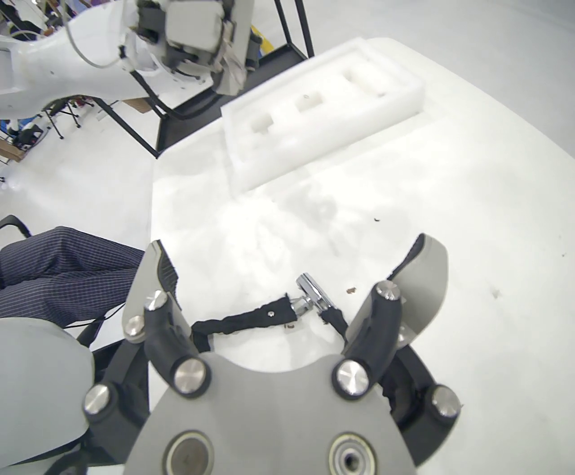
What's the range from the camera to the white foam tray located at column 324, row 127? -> The estimated depth of the white foam tray located at column 324, row 127 from the camera is 31.4 cm.
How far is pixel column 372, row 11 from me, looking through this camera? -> Seen from the camera, pixel column 372, row 11 lies at a depth of 166.9 cm.
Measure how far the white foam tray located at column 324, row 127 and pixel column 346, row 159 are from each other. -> The actual distance between the white foam tray located at column 324, row 127 and pixel column 346, row 159 is close to 5.9 cm.
